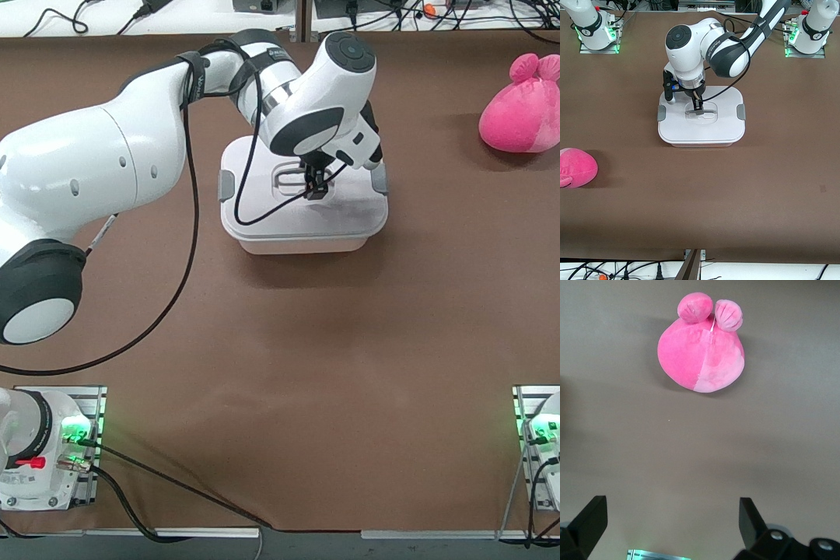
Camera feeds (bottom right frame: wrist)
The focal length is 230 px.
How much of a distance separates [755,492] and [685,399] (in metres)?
0.33

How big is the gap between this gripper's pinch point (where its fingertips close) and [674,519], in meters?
0.54

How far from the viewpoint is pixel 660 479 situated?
0.62 metres

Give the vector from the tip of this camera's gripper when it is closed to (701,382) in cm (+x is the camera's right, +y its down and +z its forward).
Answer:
(2.2, -13.7, 29.6)

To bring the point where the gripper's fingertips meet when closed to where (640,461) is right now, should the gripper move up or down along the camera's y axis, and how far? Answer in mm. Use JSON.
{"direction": "down", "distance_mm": 53}

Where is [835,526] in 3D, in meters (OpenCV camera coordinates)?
(0.402, 0.314, 0.679)

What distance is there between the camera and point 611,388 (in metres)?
0.56

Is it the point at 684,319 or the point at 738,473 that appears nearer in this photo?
the point at 684,319

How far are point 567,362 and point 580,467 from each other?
28.1 cm

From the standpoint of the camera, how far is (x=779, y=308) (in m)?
0.54

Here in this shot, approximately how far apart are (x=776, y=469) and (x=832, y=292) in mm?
455

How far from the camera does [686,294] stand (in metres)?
0.52

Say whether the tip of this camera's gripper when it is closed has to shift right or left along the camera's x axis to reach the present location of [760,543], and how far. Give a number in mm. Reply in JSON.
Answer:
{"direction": "right", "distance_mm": 45}

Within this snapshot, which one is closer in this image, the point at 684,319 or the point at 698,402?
the point at 684,319

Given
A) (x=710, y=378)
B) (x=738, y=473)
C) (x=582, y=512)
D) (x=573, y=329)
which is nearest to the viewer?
(x=582, y=512)

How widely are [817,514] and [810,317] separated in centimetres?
54.3

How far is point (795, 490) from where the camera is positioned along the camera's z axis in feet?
2.12

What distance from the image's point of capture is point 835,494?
657 millimetres

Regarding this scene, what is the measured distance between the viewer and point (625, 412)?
0.57 metres

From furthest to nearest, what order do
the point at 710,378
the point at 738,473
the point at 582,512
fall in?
the point at 738,473, the point at 710,378, the point at 582,512

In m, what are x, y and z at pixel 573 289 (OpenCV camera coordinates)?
(-0.293, -0.303, 0.506)

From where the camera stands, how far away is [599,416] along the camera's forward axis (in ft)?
1.88

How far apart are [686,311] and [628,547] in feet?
2.17

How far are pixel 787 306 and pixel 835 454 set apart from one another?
408mm

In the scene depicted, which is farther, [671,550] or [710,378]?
[671,550]

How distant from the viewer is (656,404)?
0.57m

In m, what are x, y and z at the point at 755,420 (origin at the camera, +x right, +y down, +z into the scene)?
(0.145, 0.001, 0.597)
